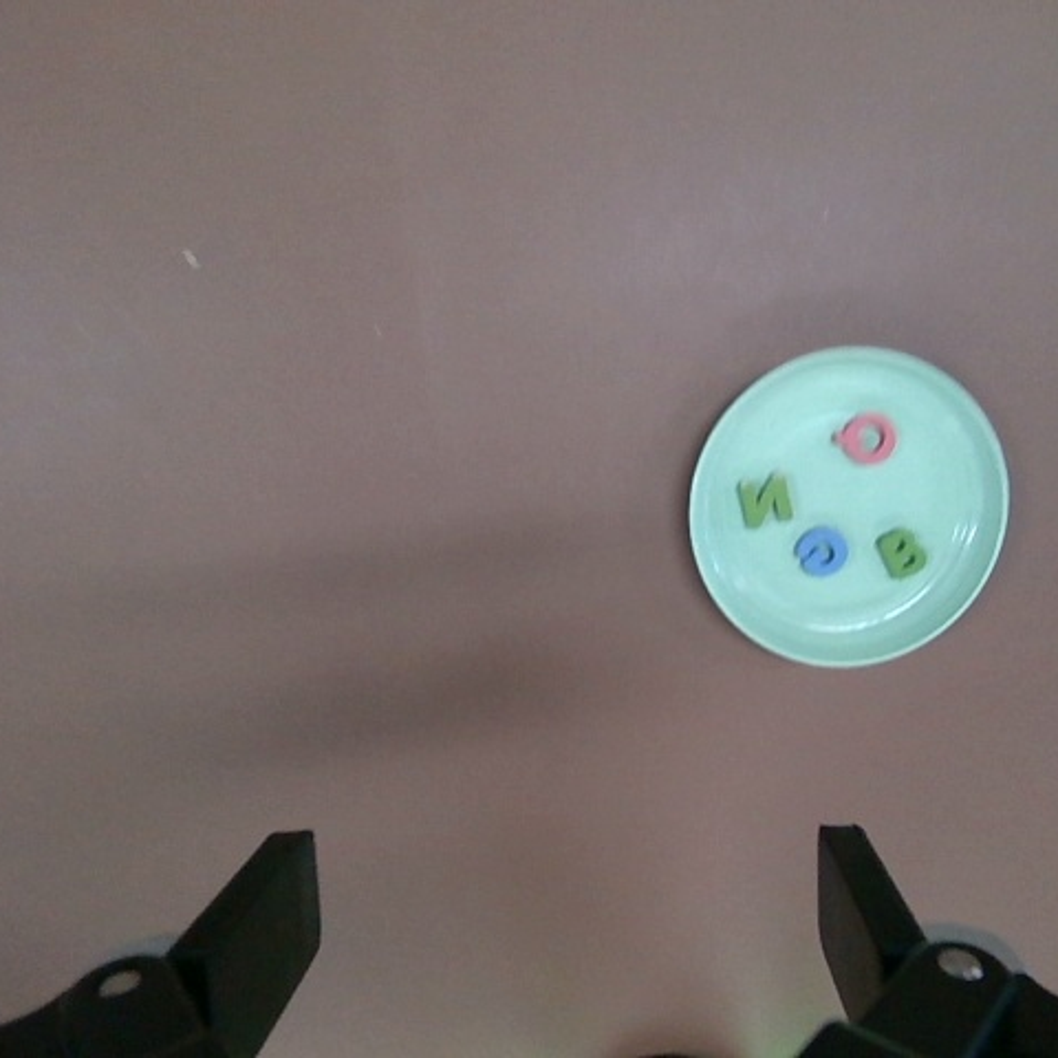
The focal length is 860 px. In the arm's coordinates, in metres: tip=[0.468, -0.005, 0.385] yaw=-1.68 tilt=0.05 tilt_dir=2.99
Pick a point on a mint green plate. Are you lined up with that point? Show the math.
Mint green plate: pixel (851, 490)
Where the gripper would land: (602, 525)
Offset right in the image ≈ 0.159 m
Offset up in the image ≈ 0.020 m
Image right, in the arm's axes = (cos(yaw), sin(yaw)) = (cos(-1.68), sin(-1.68)) = (-0.109, -0.994)
Image up, in the arm's axes = (-sin(yaw), cos(yaw)) = (0.994, -0.109)
Move = offset right × image right + offset up × image up = 0.159 × (-0.109, -0.994) + 0.020 × (0.994, -0.109) = (0.003, -0.160) m
Target = tip + move = (0.468, -0.005) + (0.003, -0.160) = (0.471, -0.165) m
Length of the move = √(0.003² + (-0.160)²) = 0.160 m
Lined up (within 0.02 m)? 0.160 ≥ 0.02, so no
